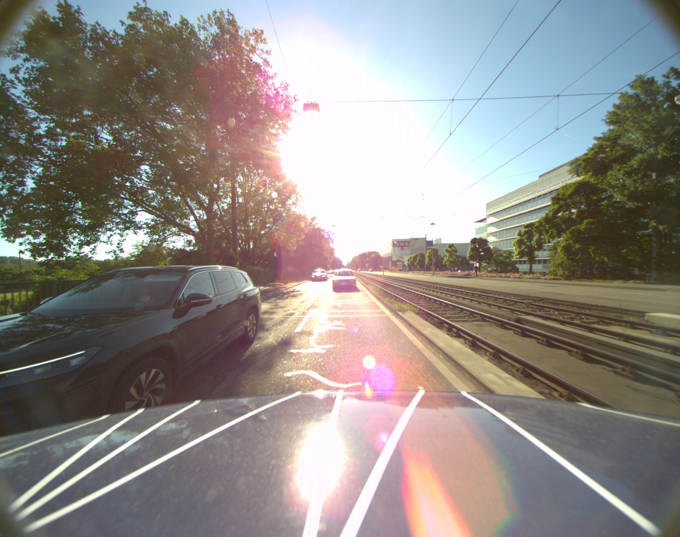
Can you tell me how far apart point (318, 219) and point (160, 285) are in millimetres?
65475

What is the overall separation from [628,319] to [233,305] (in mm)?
10492

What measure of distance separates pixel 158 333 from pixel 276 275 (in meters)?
27.0

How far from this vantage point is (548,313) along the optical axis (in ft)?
27.8

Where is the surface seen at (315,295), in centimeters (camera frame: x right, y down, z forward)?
(-160, 148, 1467)

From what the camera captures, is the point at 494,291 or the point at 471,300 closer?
the point at 471,300

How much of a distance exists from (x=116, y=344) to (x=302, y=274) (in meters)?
44.9

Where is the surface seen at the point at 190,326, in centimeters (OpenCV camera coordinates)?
(-196, 71, 311)

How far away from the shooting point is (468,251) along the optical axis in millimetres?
42032

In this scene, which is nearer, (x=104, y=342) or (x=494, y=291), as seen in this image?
(x=104, y=342)

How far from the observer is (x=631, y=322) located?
6730 mm

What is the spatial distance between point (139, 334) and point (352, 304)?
8519mm

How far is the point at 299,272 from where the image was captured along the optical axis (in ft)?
145

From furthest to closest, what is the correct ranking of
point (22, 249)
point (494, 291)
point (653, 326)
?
point (494, 291) → point (22, 249) → point (653, 326)

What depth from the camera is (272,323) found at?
7477 millimetres

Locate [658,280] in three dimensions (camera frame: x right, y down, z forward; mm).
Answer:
(23095, 684, 17411)

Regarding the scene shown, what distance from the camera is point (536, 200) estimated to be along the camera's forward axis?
64.7 meters

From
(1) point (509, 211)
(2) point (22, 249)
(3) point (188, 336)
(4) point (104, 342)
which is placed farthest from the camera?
(1) point (509, 211)

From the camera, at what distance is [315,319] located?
7.84m

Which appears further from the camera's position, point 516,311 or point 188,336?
point 516,311

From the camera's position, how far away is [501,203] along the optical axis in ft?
260

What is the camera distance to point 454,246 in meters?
52.1

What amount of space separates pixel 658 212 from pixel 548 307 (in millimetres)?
14979
